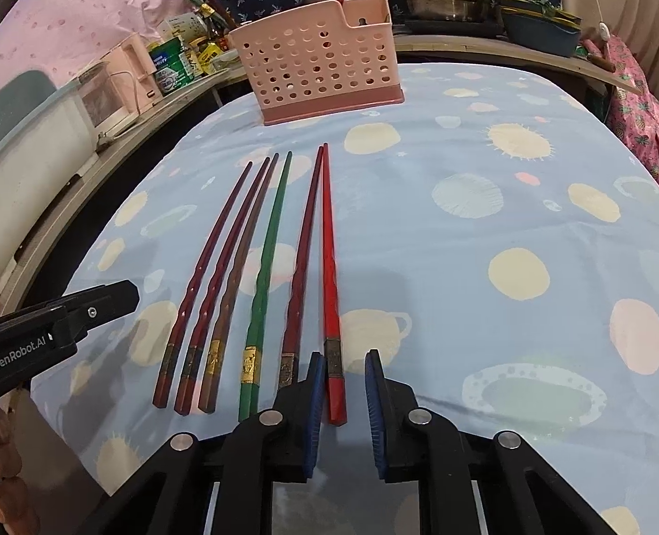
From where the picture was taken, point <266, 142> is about 0.310 meters away.
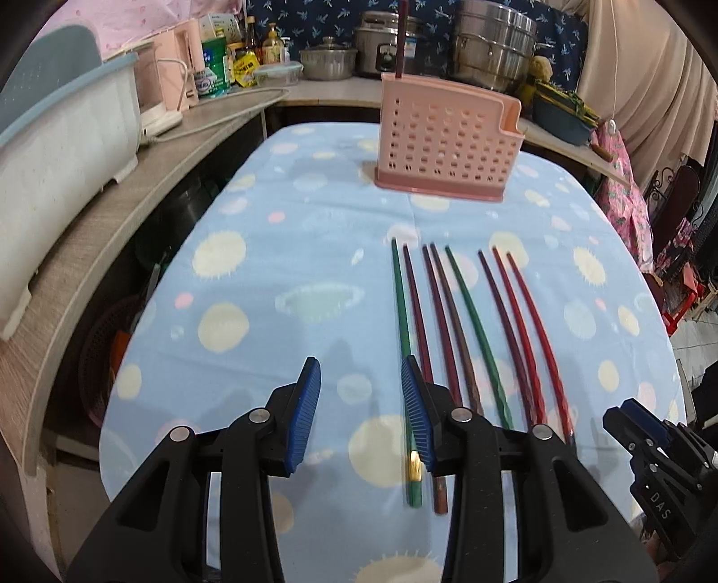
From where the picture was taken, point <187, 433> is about 0.062 meters away.
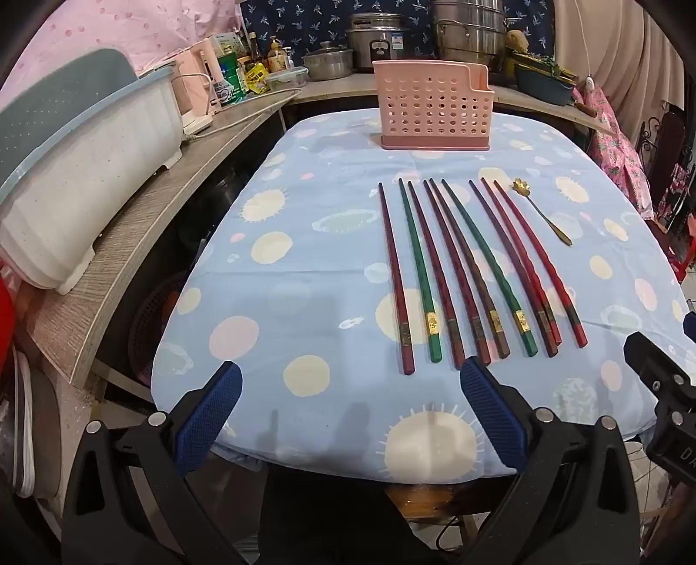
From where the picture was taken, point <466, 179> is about 0.311 meters away.
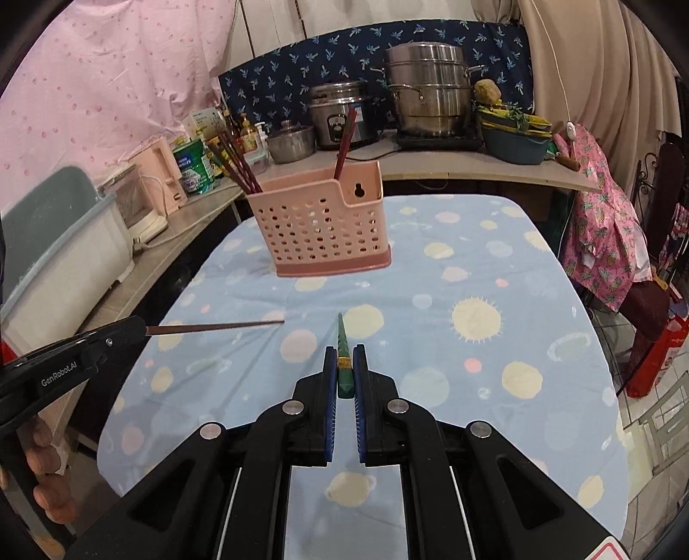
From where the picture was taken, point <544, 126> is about 0.479 meters away.
